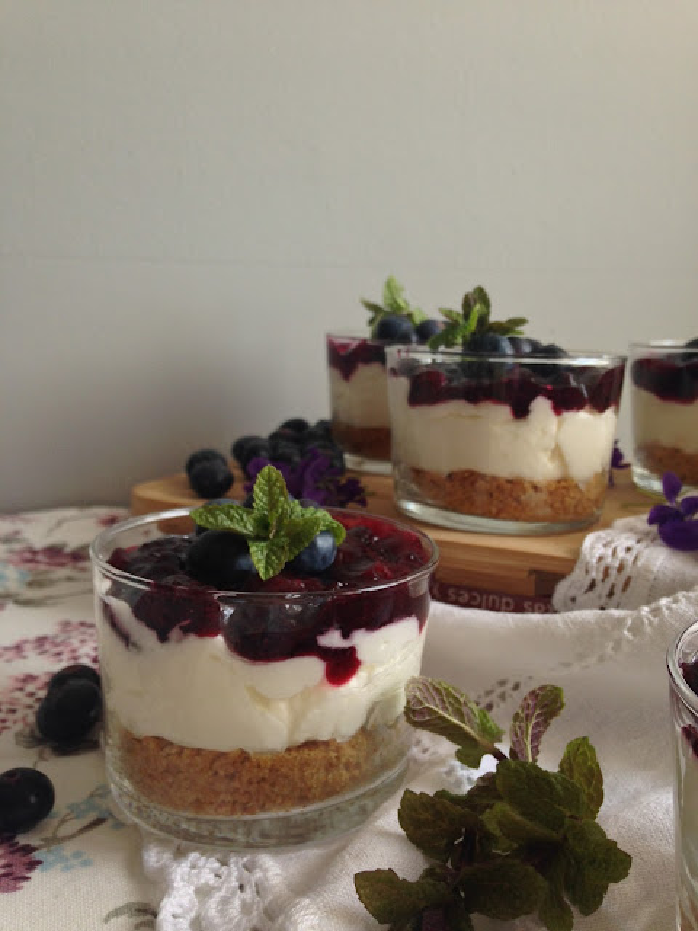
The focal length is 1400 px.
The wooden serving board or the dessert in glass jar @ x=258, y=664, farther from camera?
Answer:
The wooden serving board.
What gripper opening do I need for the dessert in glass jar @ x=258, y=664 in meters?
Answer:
0.087 m.
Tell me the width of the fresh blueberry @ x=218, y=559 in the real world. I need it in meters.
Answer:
0.016 m.
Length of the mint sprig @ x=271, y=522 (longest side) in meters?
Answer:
0.039 m.
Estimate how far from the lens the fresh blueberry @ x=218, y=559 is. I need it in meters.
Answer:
0.344 m.
